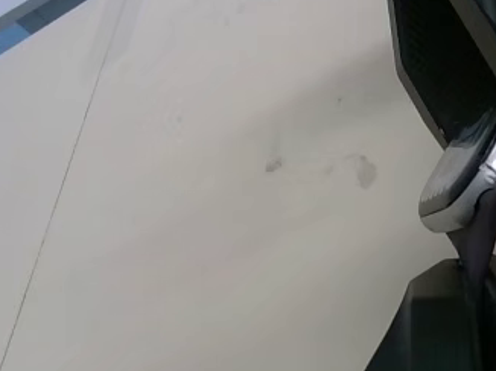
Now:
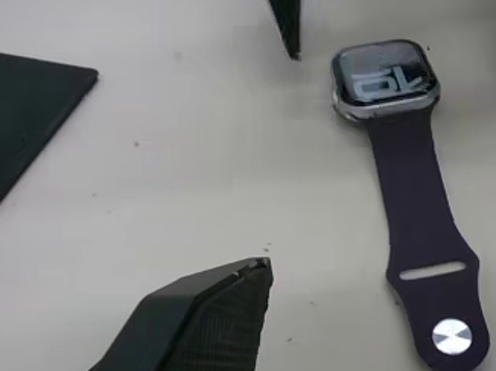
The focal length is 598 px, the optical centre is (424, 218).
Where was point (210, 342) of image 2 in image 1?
on the gripper
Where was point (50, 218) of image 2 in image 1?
out of view
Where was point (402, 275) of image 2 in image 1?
out of view
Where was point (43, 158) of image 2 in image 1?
out of view
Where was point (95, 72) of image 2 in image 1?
out of view
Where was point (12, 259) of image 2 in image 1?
out of view
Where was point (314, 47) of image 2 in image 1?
out of view
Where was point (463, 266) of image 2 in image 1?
out of view
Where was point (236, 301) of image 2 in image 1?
on the gripper
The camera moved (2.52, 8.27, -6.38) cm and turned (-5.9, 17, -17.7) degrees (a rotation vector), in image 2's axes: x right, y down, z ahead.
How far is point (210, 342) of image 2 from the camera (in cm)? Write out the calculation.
Match in image 1: it moves with the camera, so can't triangulate
Depth: about 7.5 cm
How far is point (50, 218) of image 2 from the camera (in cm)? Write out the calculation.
Match in image 1: out of view, so can't triangulate
Depth: about 18.8 cm
